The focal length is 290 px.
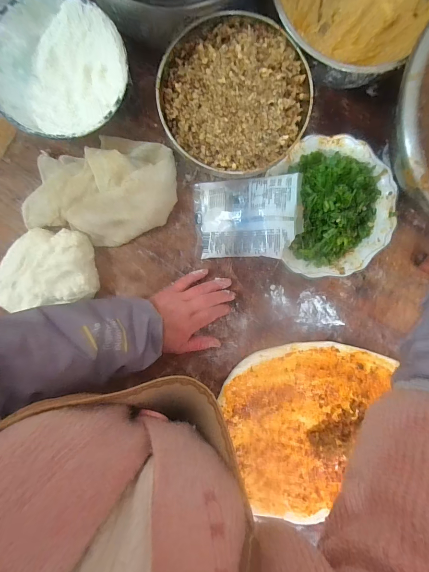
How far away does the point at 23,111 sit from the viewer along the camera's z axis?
1.214 ft

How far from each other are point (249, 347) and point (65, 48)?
480 millimetres

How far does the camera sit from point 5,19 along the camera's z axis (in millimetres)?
335

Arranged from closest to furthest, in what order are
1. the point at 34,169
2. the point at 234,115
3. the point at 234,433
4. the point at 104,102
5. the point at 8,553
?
the point at 8,553, the point at 234,115, the point at 104,102, the point at 34,169, the point at 234,433

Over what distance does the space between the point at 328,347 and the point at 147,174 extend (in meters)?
0.37

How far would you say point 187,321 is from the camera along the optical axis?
41.2 centimetres

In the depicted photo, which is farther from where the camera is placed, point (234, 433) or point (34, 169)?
point (234, 433)

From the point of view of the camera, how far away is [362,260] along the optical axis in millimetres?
419

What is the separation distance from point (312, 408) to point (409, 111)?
1.387ft

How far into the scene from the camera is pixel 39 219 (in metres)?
0.41

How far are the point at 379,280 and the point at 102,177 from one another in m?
0.44

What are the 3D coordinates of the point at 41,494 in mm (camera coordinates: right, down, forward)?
(-86, 103, 150)

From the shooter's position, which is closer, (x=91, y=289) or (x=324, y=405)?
(x=91, y=289)

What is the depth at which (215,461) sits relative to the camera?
22.6 centimetres

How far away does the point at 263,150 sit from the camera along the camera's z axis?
1.181ft

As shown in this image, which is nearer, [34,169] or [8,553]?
[8,553]

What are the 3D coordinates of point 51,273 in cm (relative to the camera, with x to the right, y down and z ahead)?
(-21.8, -1.7, 39.4)

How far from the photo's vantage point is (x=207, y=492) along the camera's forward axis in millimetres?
190

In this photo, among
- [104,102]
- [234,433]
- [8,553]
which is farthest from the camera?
[234,433]

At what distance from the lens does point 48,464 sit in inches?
6.43

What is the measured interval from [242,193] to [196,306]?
0.560 feet

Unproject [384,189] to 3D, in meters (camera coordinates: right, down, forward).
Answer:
(0.243, -0.138, 0.410)

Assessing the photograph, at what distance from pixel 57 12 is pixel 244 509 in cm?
54.0
